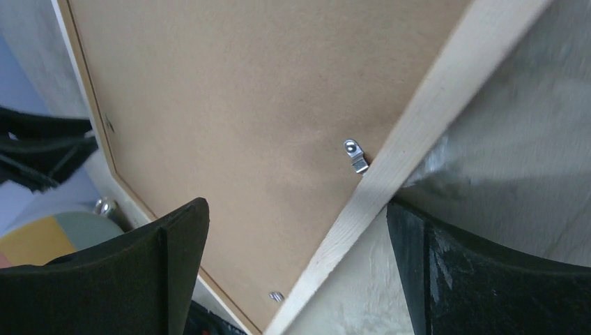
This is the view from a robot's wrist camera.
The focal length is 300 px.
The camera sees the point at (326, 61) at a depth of 13.3cm.
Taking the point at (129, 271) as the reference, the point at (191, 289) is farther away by 4.7cm.
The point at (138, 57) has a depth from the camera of 24.4cm.
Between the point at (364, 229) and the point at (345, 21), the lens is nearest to the point at (345, 21).
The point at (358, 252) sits 18.3cm from the camera.
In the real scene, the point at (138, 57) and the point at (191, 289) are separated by 20.4cm, point to point.
